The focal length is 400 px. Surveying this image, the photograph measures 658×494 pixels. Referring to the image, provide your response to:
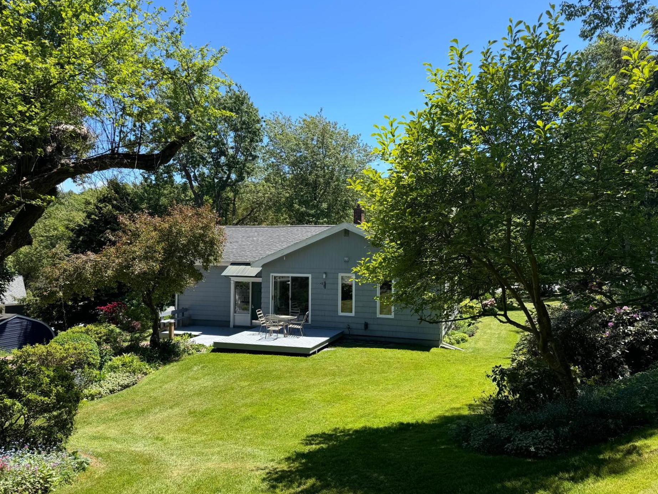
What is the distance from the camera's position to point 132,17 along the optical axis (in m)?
7.80

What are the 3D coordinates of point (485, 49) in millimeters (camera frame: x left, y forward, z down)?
(-2162, 5528, -2721)

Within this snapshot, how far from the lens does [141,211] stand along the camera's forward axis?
18951 millimetres

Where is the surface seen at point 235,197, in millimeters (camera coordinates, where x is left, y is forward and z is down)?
(9006, 39534, -4753)

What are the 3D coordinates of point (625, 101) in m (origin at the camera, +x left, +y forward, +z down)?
(-3.95, 5.30, -1.94)

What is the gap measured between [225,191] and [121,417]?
3058cm

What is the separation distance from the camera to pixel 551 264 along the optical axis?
6175 millimetres

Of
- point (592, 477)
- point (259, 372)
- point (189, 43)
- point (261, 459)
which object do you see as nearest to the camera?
point (592, 477)

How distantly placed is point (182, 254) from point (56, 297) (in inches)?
171

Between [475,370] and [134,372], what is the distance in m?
10.2

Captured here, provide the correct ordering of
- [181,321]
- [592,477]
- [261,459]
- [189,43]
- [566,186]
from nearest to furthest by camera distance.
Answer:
[592,477] < [566,186] < [261,459] < [189,43] < [181,321]

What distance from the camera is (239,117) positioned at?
3595 centimetres

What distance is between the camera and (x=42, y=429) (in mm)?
6094

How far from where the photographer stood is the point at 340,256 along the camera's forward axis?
16834 mm

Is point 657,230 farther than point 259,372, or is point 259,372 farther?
point 259,372

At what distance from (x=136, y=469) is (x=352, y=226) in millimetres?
11504

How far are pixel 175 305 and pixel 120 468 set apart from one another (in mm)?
15195

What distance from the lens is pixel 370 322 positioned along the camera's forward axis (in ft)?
54.4

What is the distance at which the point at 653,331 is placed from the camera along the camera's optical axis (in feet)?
27.4

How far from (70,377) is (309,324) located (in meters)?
11.6

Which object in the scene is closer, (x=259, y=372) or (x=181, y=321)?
(x=259, y=372)

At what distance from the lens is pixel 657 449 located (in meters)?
4.28

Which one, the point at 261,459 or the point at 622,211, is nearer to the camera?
the point at 622,211
